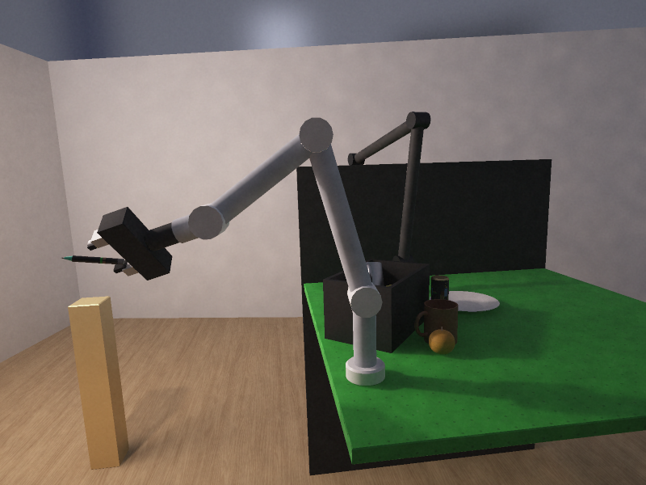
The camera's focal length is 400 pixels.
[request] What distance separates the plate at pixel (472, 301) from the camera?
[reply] 138.4 centimeters
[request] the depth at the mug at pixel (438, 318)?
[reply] 103.6 centimeters
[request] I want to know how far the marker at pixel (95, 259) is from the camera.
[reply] 83.5 centimeters
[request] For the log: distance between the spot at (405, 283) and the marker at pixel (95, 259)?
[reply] 73.7 centimeters
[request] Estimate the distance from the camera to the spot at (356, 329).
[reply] 86.7 centimeters
